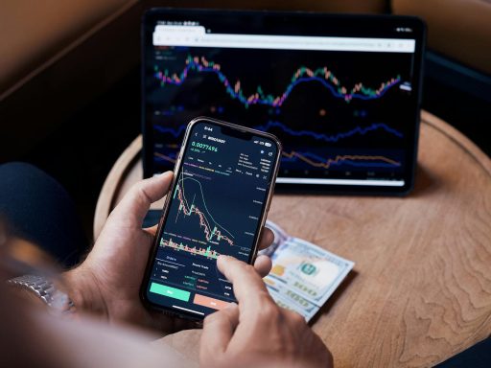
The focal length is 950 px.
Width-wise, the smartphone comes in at 0.08 m.
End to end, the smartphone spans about 0.16 m.
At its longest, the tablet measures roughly 0.25 m.
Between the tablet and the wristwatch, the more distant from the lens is the tablet.
